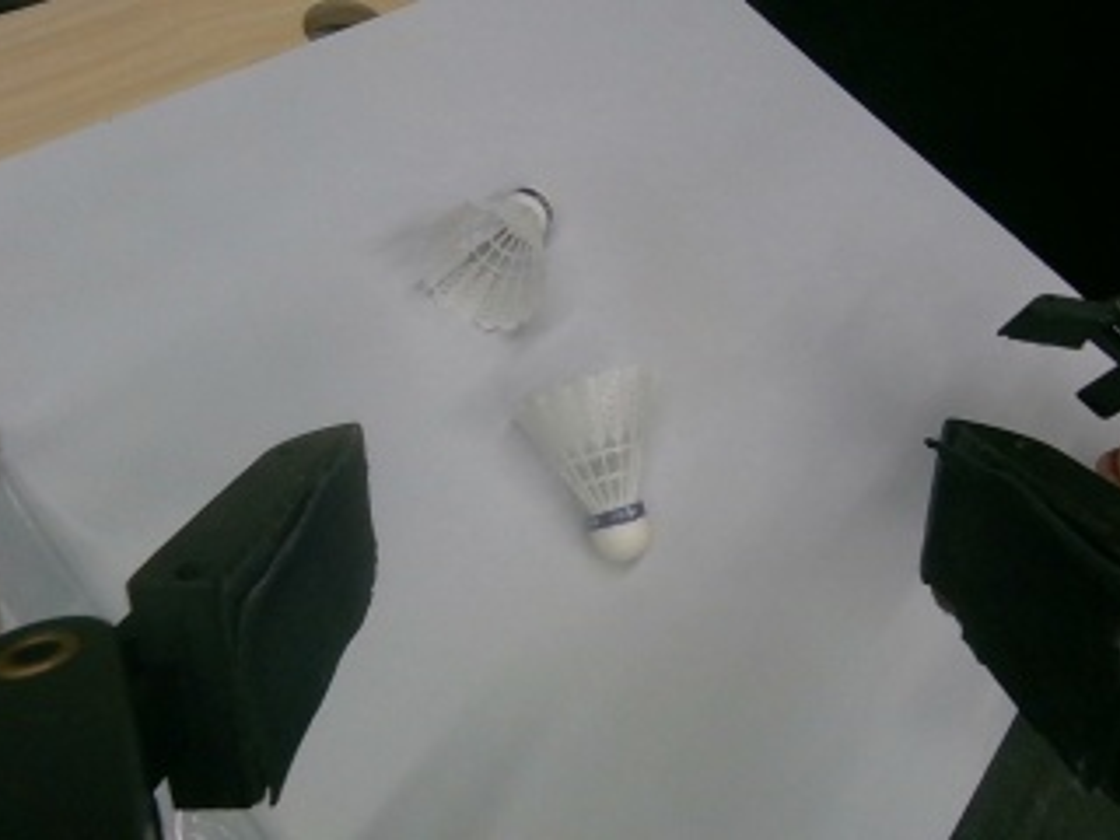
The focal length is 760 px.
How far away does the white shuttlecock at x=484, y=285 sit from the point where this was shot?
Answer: That's 0.374 metres.
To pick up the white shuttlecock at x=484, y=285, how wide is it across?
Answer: Approximately 0.052 metres.
